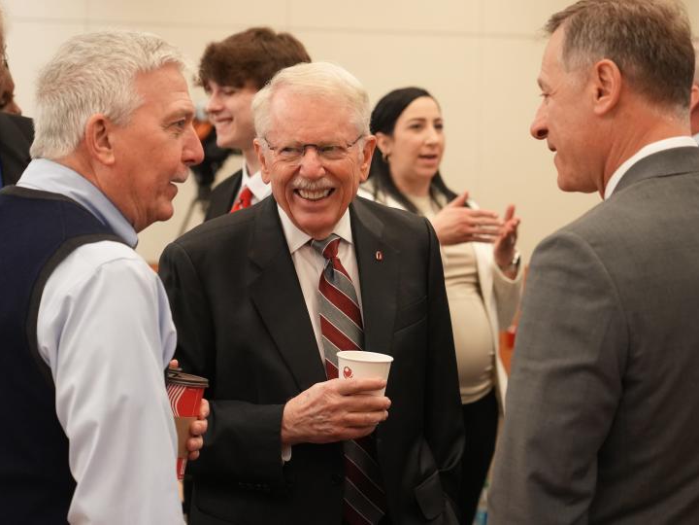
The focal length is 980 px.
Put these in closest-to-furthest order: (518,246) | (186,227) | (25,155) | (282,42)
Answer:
(25,155) → (282,42) → (186,227) → (518,246)

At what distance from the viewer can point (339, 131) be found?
2166mm

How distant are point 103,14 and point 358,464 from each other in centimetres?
441

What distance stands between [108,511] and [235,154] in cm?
452

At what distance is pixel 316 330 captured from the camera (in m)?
2.14

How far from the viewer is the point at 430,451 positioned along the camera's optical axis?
2.22 metres

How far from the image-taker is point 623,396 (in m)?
1.49

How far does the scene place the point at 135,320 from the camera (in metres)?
1.43

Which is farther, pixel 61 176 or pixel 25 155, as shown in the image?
pixel 25 155

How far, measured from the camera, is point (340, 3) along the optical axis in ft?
20.1

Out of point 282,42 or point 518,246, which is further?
point 518,246

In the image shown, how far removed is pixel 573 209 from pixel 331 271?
4.74 meters

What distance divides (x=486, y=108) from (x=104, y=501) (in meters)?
5.32

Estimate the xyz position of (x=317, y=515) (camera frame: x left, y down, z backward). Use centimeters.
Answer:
(7, 53, -205)

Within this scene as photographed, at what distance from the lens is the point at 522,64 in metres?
6.43

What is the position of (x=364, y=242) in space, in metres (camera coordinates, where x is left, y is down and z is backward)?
(-0.03, -0.05, -2.23)

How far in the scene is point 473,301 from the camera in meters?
3.41

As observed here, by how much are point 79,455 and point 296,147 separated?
0.96m

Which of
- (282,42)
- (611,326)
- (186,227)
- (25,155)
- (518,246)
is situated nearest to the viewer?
(611,326)

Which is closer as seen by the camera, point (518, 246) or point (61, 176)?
point (61, 176)

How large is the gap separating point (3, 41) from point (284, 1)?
11.6 ft

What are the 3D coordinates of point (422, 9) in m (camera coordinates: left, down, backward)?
(-0.46, -1.60, -6.22)

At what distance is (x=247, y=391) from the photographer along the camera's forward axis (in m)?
2.10
